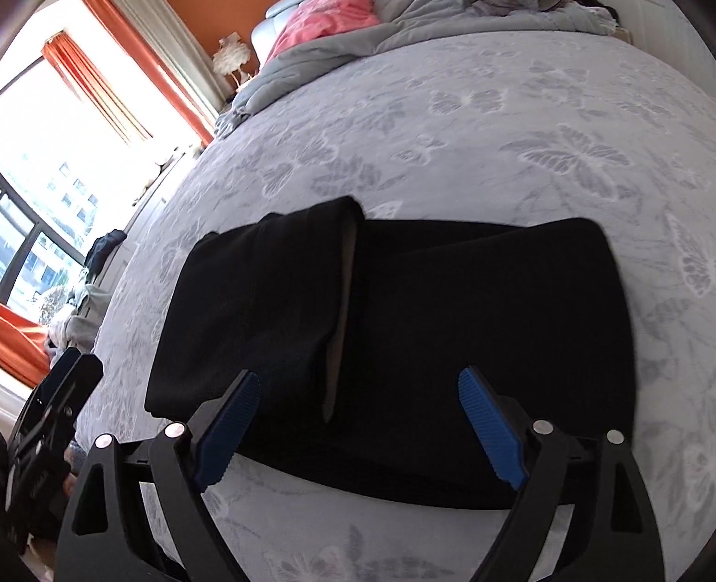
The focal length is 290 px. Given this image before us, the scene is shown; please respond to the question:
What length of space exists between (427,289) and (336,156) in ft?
0.916

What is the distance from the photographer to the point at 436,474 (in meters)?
0.128

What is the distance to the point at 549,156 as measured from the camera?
220mm

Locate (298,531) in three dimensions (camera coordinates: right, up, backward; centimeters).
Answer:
(-4.2, -16.8, -14.3)

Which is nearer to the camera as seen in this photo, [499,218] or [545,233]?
[545,233]

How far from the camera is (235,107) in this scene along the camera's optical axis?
2.969 ft

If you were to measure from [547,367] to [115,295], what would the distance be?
0.822m

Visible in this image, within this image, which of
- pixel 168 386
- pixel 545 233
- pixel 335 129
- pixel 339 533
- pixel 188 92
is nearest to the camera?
pixel 339 533

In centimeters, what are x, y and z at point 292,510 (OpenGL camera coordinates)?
(-4.6, -15.6, -15.3)

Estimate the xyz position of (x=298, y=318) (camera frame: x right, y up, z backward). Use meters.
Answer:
(-0.038, -0.017, -0.178)

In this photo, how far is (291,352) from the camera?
163mm

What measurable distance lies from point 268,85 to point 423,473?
111.5 centimetres

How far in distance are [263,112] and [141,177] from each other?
1367 millimetres

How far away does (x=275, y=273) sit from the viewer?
0.199 meters

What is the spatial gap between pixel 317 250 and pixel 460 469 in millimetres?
164

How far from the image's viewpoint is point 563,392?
11.7 centimetres

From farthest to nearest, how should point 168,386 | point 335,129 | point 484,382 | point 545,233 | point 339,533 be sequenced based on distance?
point 335,129, point 168,386, point 545,233, point 339,533, point 484,382

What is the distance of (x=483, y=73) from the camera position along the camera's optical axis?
37.9 centimetres

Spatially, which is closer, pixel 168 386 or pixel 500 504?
pixel 500 504

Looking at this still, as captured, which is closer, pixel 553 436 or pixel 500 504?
pixel 553 436

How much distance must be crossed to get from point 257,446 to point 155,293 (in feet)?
1.216

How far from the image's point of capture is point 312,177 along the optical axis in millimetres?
365

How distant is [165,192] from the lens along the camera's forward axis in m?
1.422
